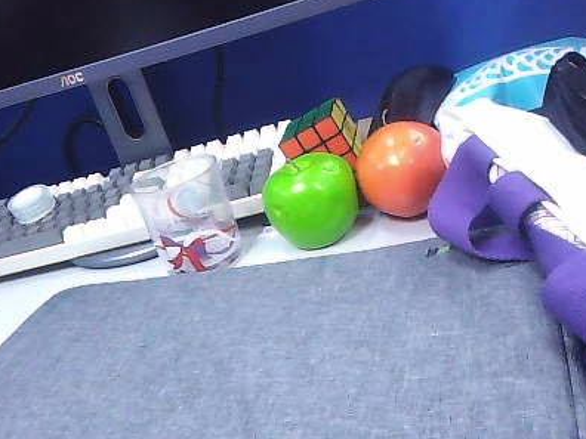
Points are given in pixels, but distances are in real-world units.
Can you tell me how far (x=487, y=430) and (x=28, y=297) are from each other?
490 millimetres

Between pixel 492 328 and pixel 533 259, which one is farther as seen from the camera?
pixel 533 259

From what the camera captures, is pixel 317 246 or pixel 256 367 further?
pixel 317 246

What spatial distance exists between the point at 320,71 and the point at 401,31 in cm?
9.3

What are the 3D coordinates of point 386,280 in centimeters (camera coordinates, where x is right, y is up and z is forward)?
(6.2, -4.0, 44.7)

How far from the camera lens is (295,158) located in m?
0.591

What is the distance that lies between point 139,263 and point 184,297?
15.1cm

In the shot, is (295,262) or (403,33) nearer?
(295,262)

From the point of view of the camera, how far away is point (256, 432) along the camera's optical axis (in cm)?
34.2

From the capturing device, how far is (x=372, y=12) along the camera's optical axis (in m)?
0.715

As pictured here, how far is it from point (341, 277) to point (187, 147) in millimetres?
376

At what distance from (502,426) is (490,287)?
0.119 m

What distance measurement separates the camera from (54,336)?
50.5cm

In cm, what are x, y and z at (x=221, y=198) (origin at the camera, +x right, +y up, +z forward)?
(-6.2, 1.8, 58.2)

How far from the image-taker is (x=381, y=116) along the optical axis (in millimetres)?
625

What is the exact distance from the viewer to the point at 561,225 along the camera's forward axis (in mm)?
362

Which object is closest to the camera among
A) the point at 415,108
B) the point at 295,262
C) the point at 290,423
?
the point at 290,423

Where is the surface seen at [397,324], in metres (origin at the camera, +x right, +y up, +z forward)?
(0.061, -0.062, 0.395)

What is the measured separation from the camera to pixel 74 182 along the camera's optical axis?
2.524 feet

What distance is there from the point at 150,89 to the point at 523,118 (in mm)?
416

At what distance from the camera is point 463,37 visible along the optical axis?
0.718 metres

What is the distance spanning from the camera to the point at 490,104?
0.514 m

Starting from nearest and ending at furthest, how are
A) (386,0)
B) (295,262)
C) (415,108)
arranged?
(295,262) < (415,108) < (386,0)
